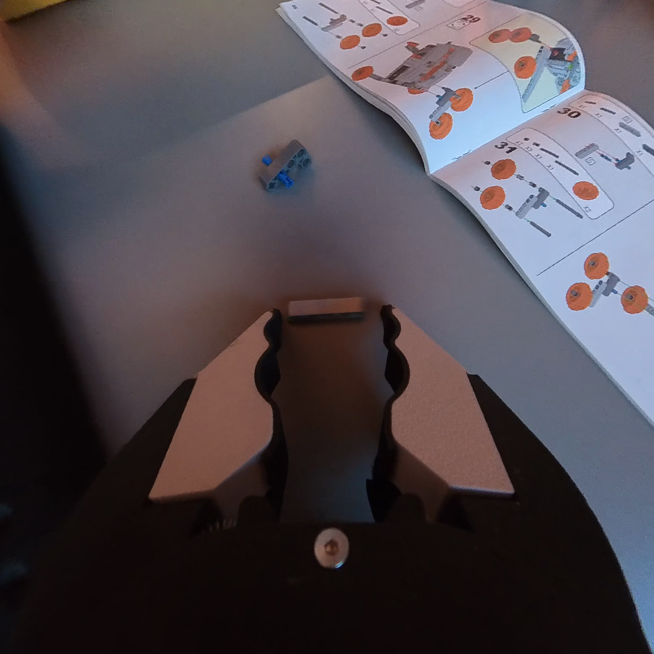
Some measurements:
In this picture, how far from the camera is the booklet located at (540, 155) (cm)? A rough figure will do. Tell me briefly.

That's 17 cm.

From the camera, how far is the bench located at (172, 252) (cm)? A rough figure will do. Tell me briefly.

It's roughly 17 cm from the lens.

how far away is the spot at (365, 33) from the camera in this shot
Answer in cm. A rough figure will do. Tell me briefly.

I'd estimate 22 cm.

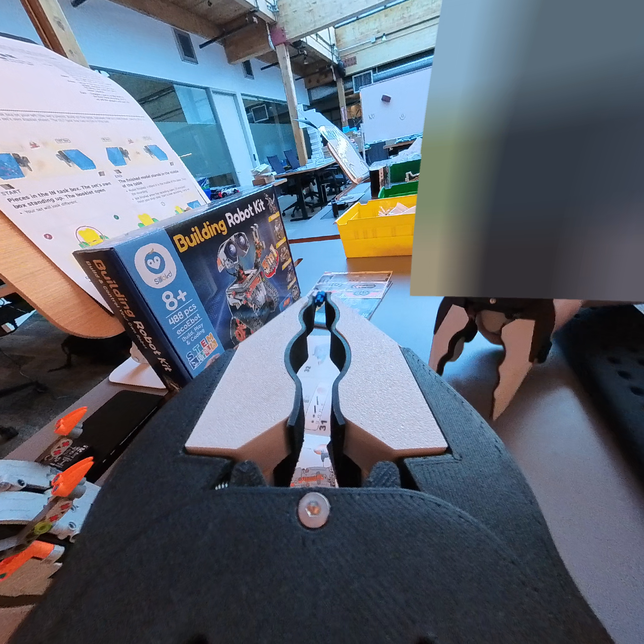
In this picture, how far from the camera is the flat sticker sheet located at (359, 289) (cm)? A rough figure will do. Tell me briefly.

That's 56 cm.

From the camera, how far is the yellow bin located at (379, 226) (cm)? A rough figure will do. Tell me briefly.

It's roughly 65 cm from the lens.

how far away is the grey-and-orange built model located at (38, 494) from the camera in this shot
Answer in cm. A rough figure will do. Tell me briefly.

I'd estimate 19 cm.

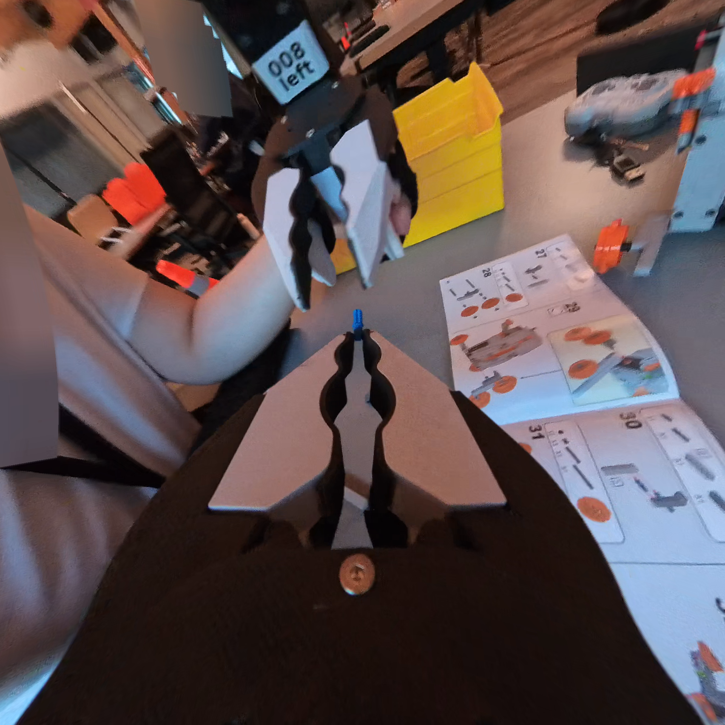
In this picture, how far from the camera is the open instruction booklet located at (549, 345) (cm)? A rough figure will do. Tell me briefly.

That's 22 cm.

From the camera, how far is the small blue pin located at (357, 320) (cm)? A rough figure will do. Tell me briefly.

It's roughly 15 cm from the lens.

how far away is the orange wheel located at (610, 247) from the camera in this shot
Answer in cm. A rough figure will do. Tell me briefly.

I'd estimate 23 cm.

